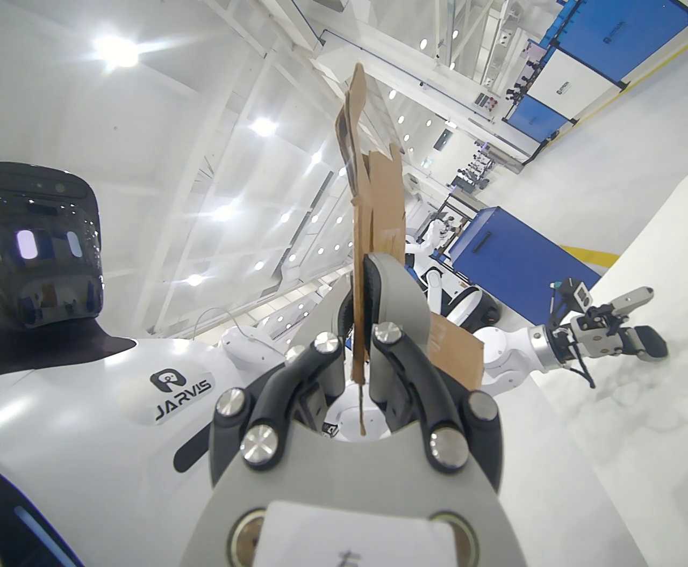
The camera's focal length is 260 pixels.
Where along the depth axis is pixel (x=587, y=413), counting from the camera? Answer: 16.9 inches.
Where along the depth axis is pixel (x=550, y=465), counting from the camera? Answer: 16.8 inches.
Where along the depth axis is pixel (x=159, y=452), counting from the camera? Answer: 9.1 inches.
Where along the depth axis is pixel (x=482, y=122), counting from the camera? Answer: 178.9 inches.
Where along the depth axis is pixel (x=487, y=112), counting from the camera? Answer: 178.1 inches.
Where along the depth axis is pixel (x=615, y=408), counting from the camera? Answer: 15.4 inches.
